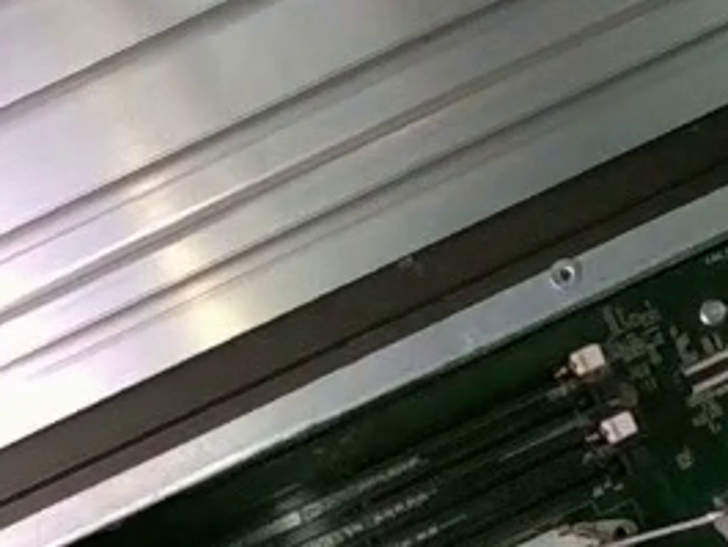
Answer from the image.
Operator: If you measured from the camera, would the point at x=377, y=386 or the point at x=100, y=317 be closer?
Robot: the point at x=377, y=386
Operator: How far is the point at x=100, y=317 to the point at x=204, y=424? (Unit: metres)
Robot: 0.204 m
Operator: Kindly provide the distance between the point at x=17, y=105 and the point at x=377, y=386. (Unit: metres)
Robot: 0.255 m
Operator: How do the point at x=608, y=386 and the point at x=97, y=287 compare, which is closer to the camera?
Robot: the point at x=608, y=386
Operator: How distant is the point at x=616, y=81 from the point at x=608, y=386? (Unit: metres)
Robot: 0.110 m
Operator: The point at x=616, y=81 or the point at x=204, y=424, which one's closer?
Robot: the point at x=204, y=424
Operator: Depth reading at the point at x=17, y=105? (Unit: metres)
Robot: 0.389 m
